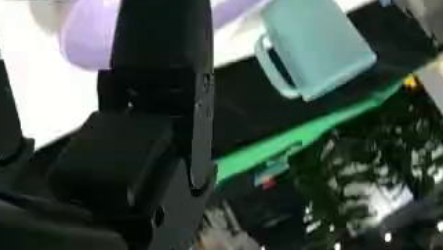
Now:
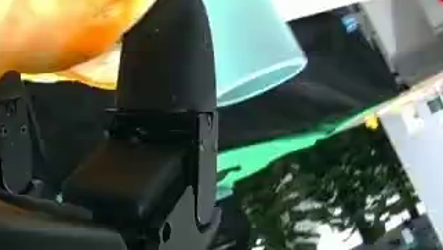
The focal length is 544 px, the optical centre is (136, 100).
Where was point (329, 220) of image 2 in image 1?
[376, 180]
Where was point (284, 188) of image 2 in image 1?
[328, 155]
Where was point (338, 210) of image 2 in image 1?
[385, 170]
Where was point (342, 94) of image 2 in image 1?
[390, 65]
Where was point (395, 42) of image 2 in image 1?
[422, 2]
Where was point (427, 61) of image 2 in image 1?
out of view
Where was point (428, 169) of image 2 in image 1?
out of view
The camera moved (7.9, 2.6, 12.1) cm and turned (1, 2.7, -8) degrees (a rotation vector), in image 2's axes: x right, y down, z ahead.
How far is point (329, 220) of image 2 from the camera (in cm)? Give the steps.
Same point in image 1: (376, 180)
Lens distortion: small
Corrected for the turn = (376, 180) rotated by (-1, -2.7, 8) degrees = (333, 218)
Shift in x = 333 - 329 = 4 px, too small to triangulate
Depth: about 392.9 cm
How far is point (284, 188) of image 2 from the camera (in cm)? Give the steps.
Same point in image 1: (328, 155)
Lens distortion: small
Corrected for the turn = (328, 155) rotated by (-1, -2.7, 8) degrees = (290, 188)
Shift in x = 290 - 284 = 6 px, too small to triangulate
Depth: about 405.2 cm
